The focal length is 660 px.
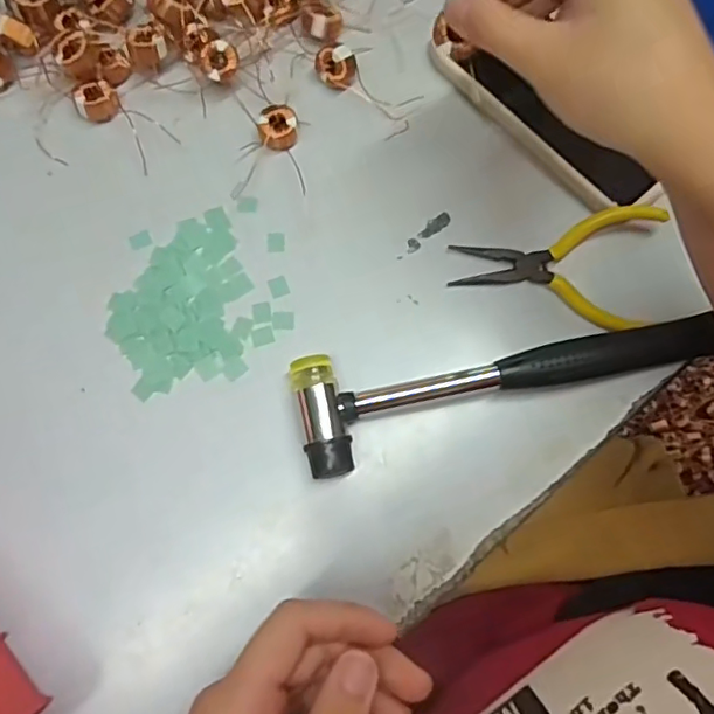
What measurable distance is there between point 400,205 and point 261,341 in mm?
116

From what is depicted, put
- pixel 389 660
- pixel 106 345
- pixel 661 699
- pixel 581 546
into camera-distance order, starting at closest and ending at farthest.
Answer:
pixel 661 699 → pixel 389 660 → pixel 106 345 → pixel 581 546

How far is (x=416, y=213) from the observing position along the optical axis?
38.2 centimetres

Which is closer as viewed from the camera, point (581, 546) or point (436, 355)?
point (436, 355)

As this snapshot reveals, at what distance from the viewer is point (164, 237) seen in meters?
0.368

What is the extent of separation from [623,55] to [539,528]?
0.969ft

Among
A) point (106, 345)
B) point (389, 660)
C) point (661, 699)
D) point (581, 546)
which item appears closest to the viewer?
point (661, 699)

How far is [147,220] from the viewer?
37.0cm

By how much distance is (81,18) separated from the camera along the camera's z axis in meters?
0.374

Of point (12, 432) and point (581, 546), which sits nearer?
point (12, 432)

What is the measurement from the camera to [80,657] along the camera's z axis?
12.43 inches

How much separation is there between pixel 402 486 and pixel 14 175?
28.4 centimetres

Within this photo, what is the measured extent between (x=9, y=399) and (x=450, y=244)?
0.252 meters

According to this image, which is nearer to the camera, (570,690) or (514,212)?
(570,690)

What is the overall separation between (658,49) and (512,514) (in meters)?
0.224

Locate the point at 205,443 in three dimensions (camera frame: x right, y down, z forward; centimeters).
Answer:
(-8.0, 4.4, 34.6)

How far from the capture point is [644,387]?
365 millimetres

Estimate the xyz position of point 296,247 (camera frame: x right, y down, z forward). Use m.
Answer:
(-0.035, -0.064, 0.372)

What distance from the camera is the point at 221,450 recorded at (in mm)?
346

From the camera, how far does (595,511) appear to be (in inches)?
17.98

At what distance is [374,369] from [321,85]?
6.98 inches

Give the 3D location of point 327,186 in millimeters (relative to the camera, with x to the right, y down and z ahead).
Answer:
(-18, -102, 380)

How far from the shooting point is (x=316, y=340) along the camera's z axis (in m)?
0.360
